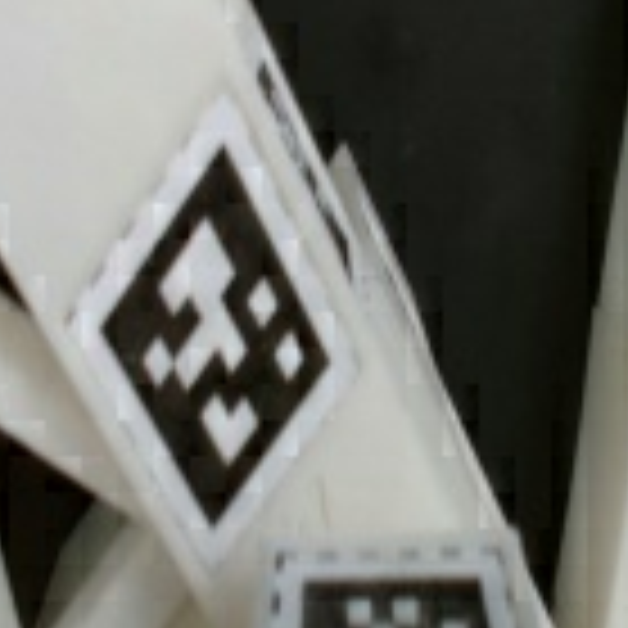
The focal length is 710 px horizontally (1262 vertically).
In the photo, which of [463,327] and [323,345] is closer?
[323,345]

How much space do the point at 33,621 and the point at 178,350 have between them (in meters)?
0.137

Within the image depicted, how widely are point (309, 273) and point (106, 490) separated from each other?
0.120ft

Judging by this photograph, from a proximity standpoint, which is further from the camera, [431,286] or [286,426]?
[431,286]

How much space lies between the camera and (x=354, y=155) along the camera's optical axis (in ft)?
0.603

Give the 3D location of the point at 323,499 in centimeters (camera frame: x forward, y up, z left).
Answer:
(9.4, -1.4, -0.1)

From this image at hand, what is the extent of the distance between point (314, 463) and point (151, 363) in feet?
0.072

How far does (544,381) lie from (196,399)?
0.130 meters

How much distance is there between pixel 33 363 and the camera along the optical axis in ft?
0.335

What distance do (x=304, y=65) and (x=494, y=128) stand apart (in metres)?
0.049

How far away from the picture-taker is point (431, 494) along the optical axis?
0.310 ft

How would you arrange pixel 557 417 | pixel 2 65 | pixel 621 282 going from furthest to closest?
pixel 557 417
pixel 621 282
pixel 2 65

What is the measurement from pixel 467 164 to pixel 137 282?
0.378 ft

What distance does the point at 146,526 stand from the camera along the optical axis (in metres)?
0.105

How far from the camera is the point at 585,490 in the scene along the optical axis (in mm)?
188

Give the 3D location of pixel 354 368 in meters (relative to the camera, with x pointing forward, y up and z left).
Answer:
(0.091, -0.004, -0.005)

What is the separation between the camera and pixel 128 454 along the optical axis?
0.093 metres

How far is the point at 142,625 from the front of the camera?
10.7 cm

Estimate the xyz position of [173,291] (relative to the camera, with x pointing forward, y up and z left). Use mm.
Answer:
(90, 2, 17)

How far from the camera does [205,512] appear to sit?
0.094 metres

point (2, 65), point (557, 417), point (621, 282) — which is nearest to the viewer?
point (2, 65)

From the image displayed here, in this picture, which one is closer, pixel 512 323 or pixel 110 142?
pixel 110 142

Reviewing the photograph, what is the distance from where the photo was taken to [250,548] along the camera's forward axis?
0.095 m
